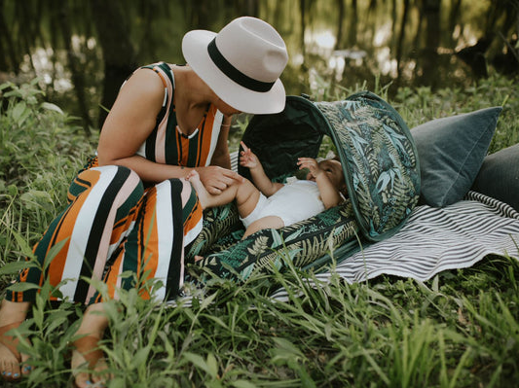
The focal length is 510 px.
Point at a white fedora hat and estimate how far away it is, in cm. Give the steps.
Pixel: (240, 63)
Opposite edges: (189, 31), (284, 94)
Span in the image = √((284 − 189)² + (94 − 31)²) = 114 px
Actual span ≈ 34.3 cm
Distance from the camera = focal length × actual span / span in the image = 510 × 34.3 / 114 = 153.4 cm
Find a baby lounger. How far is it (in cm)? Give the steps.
Pixel: (332, 228)
Opposite edges: (196, 270), (406, 124)
Span in the image = √((406 − 196)² + (270 − 124)²) = 256 px
Actual span ≈ 90.2 cm
Distance from the camera = focal length × actual span / span in the image = 510 × 90.2 / 256 = 179.7 cm
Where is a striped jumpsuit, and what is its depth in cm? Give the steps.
Pixel: (126, 218)
Opposite edges: (57, 298), (217, 111)
Span in the image = √((217 − 57)² + (298 − 111)²) = 246 px
Actual span ≈ 68.6 cm
Distance from the camera = focal length × actual span / span in the image = 510 × 68.6 / 246 = 142.2 cm
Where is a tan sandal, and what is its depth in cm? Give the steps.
Pixel: (10, 345)
Opposite edges: (5, 325), (18, 378)
Span in the image = √((18 − 5)² + (378 − 325)²) = 55 px
Actual span ≈ 14.1 cm
Distance from the camera = focal length × actual span / span in the image = 510 × 14.1 / 55 = 130.7 cm
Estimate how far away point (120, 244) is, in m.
1.475
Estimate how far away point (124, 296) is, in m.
1.230
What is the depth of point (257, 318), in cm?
146.5
